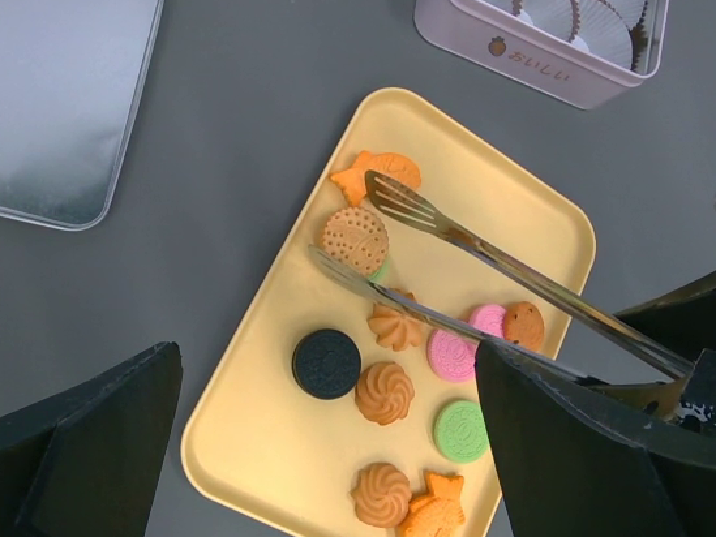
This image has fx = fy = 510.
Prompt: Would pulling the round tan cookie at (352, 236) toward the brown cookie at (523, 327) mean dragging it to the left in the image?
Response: no

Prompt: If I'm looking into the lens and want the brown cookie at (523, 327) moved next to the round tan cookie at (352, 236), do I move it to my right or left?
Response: right

